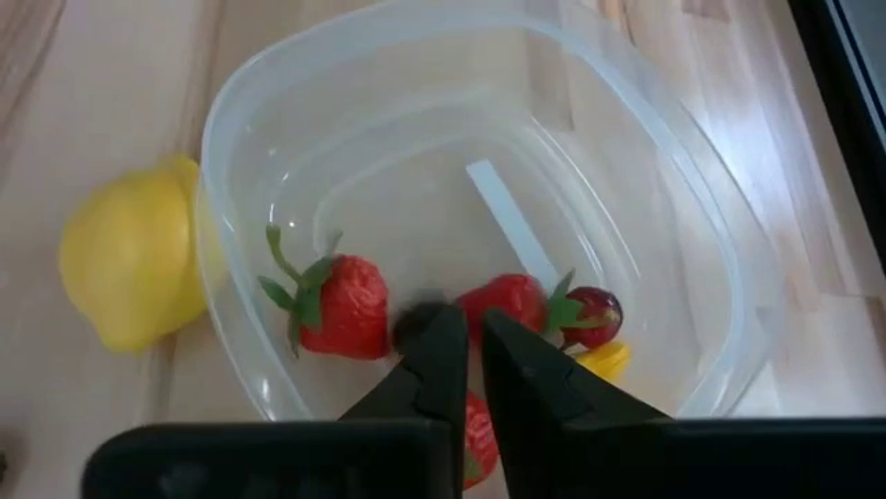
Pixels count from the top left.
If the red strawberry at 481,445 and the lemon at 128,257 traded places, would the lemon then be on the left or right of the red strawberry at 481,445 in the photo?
Right
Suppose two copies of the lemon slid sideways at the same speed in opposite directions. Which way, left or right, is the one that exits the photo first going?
Left
